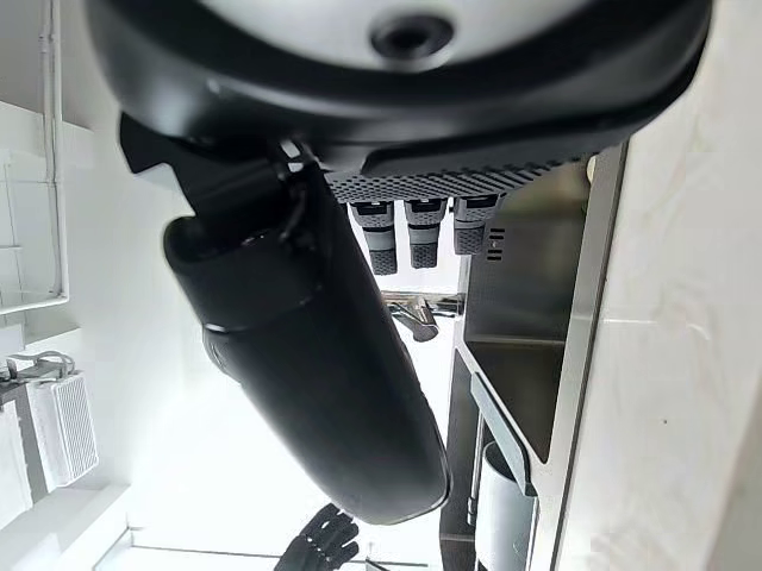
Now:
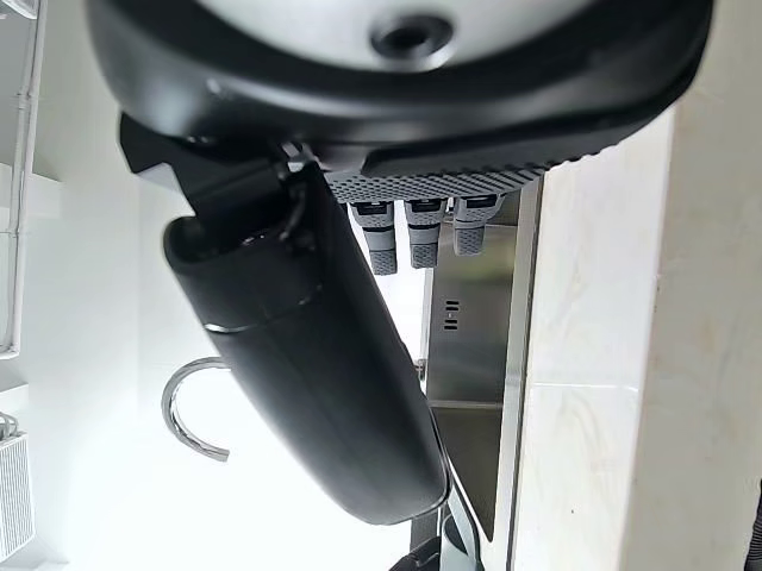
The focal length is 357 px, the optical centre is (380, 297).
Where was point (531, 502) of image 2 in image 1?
[603, 420]
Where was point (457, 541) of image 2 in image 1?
[501, 466]
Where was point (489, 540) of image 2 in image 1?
[543, 462]
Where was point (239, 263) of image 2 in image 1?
on the gripper
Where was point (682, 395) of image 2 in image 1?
out of view
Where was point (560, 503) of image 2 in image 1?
[645, 416]
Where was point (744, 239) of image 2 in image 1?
out of view
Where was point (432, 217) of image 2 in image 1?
on the gripper
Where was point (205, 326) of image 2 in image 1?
on the gripper
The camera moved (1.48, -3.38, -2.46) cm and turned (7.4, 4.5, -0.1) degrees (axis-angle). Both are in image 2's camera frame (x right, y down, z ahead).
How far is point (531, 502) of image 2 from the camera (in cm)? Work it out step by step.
Match in image 1: (603, 420)
Lens distortion: small
Corrected for the turn = (603, 420) rotated by (-7.4, -4.5, 0.1) degrees = (576, 468)
Parallax in x = 576 - 531 = 45 px
Pixels from centre = 576 - 380 = 196 px
Depth = (focal length * move right - pixels from centre * move ahead) / parallax = (357 * 1.48 - 196 * (-2.46)) / 45 = (528.36 - (-482.16)) / 45 = 1010.52 / 45 = 22.5 cm
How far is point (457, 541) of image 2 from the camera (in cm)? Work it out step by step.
Match in image 1: (501, 466)
Lens distortion: small
Corrected for the turn = (501, 466) rotated by (-7.4, -4.5, 0.1) degrees = (478, 522)
Parallax in x = 478 - 457 = 21 px
Pixels from centre = 478 - 380 = 98 px
Depth = (focal length * move right - pixels from centre * move ahead) / parallax = (357 * 1.48 - 98 * (-2.46)) / 21 = (528.36 - (-241.08)) / 21 = 769.44 / 21 = 36.6 cm
